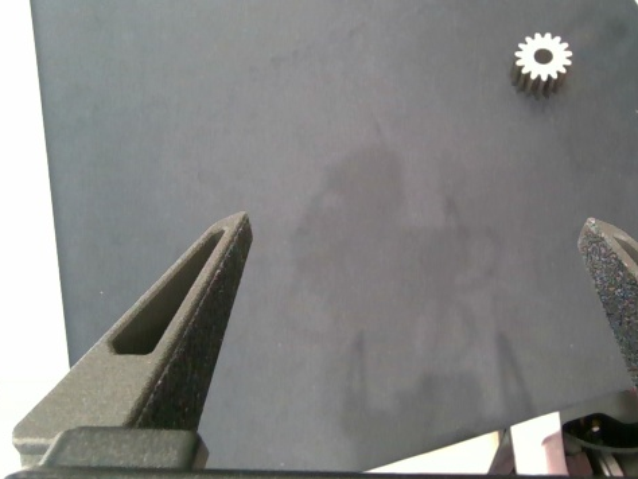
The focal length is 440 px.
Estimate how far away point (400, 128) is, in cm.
36.3
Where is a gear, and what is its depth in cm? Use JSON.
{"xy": [543, 62], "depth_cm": 34.9}
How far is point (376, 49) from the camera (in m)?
0.383
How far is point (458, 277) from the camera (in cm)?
32.9
